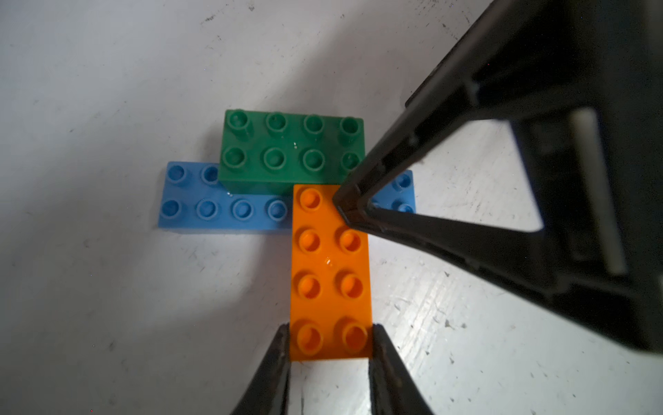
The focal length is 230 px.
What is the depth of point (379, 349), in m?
0.079
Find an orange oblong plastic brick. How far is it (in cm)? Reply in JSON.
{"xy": [330, 297], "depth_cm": 8.8}
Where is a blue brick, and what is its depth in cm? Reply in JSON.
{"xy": [199, 205], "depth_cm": 10.6}
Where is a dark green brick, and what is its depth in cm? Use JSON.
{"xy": [281, 150], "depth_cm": 9.7}
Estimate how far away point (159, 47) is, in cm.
14.8
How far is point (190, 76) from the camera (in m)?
0.146
